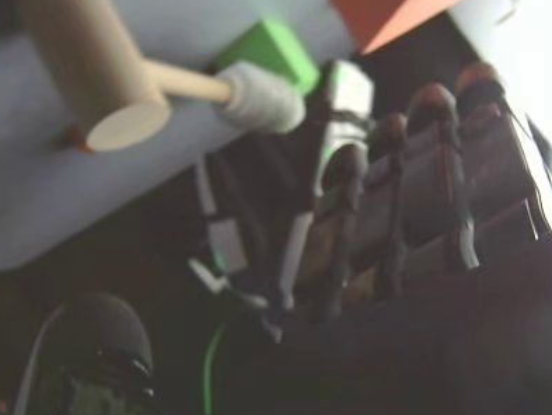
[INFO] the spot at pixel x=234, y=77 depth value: 335 millimeters.
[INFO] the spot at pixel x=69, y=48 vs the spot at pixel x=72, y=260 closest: The spot at pixel x=69, y=48.
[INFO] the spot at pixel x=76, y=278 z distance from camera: 846 millimeters.
